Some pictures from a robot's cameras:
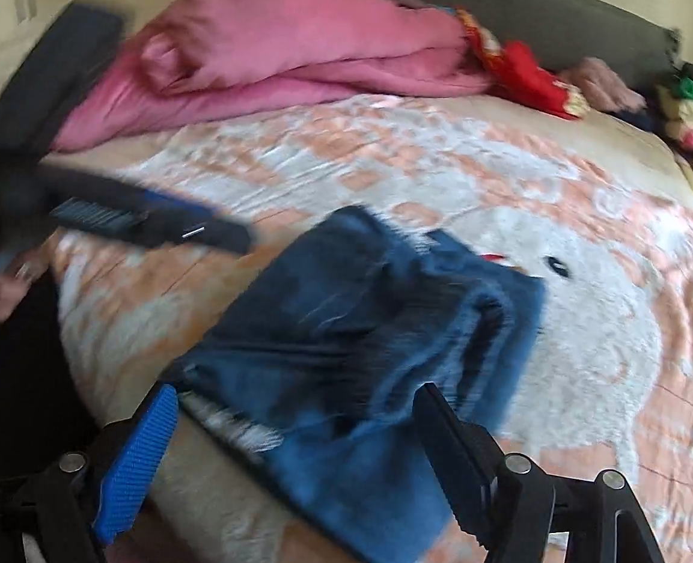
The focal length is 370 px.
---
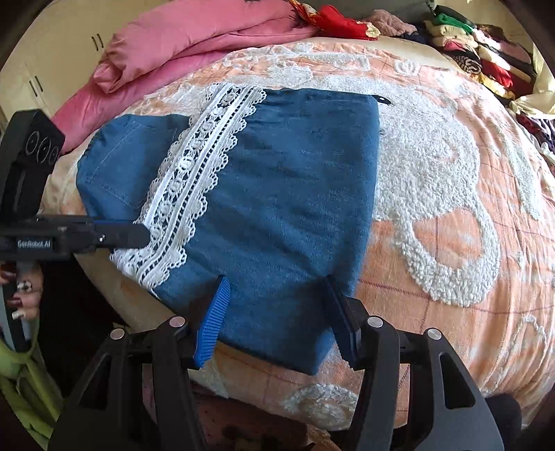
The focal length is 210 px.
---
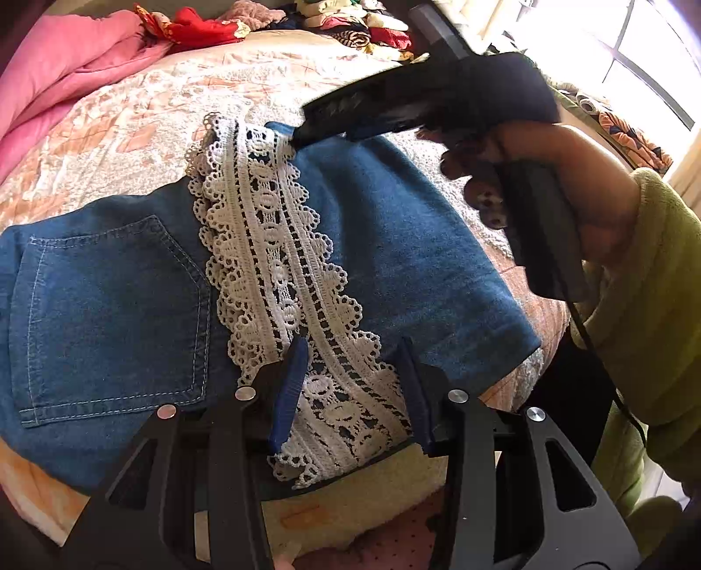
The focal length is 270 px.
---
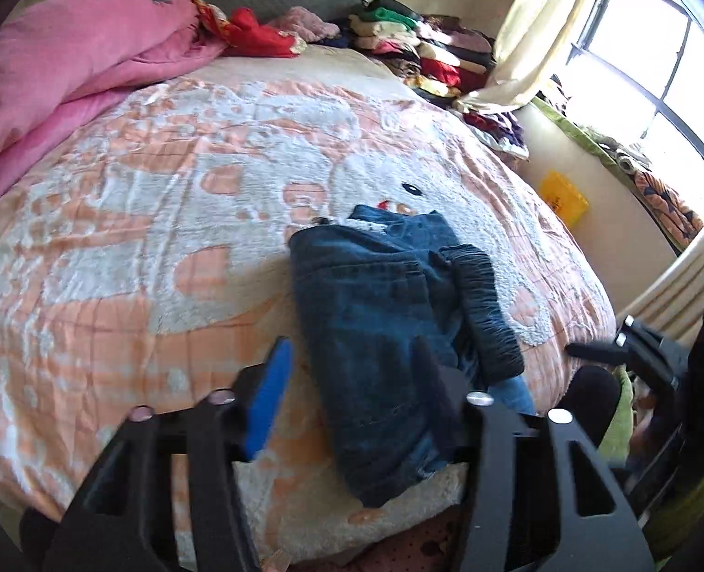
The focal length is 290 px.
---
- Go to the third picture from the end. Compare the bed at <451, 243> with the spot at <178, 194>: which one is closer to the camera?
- The bed at <451, 243> is closer to the camera.
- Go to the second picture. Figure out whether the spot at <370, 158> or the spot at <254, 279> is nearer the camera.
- The spot at <254, 279> is in front.
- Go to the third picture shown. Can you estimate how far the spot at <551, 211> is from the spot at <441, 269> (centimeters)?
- The distance is about 7.9 cm.
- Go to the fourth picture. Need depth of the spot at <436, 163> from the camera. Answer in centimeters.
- Approximately 45.1 cm.
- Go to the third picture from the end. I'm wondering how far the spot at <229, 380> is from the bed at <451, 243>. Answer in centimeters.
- roughly 18.1 cm
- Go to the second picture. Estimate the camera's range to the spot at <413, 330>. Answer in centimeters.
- It's roughly 9.4 cm from the lens.
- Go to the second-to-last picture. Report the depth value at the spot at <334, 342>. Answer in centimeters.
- Roughly 12.0 cm.
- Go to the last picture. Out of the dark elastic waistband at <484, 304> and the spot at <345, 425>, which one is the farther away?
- The dark elastic waistband at <484, 304>, I'd say.
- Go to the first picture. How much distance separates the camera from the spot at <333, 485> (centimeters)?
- Depth: 17.3 cm.
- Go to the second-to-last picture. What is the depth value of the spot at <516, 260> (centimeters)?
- About 13.4 cm.
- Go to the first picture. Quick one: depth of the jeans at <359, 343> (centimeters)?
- The depth is 19.2 cm.
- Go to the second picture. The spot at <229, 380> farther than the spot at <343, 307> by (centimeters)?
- That's about 3.4 cm.
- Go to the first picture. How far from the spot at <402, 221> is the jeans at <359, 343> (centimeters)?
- Close to 19.8 cm.
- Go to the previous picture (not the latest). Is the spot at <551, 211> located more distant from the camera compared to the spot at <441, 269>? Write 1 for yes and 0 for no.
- 0
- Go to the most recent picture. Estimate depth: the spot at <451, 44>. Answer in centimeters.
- I'd estimate 125.4 cm.
